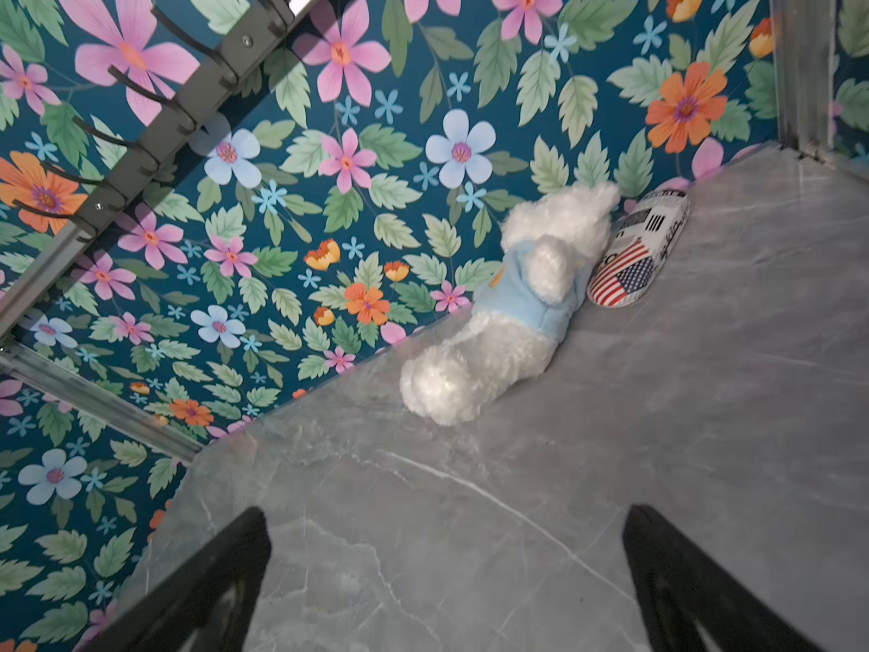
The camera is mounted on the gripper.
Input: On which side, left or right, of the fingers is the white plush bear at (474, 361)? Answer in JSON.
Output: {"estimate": "right"}
